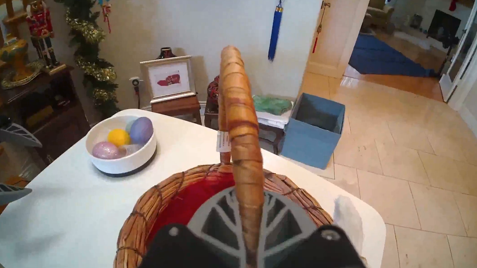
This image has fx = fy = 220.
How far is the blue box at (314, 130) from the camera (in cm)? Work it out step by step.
True size ≈ 32.2 cm
Opposite edges: (288, 121), (338, 139)
Apparent size = √((338 - 288)² + (139 - 121)²) = 53 px
Depth = focal length · true size / apparent size = 220 · 32.2 / 53 = 133.7 cm
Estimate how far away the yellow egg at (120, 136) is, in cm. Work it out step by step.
True size ≈ 4.3 cm
Opposite edges: (107, 140), (129, 134)
Apparent size = √((129 - 107)² + (140 - 134)²) = 23 px
Depth = focal length · true size / apparent size = 220 · 4.3 / 23 = 41.1 cm
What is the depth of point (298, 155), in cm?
148.1
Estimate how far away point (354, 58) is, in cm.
327.7
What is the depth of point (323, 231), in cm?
8.0
